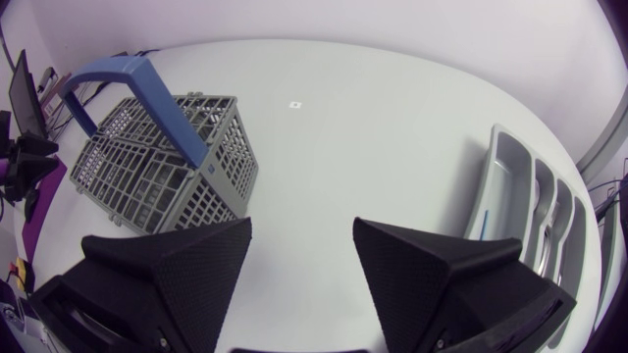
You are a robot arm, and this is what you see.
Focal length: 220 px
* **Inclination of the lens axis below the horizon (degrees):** 59
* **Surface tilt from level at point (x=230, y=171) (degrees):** 89
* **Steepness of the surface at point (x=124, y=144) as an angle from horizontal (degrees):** 6
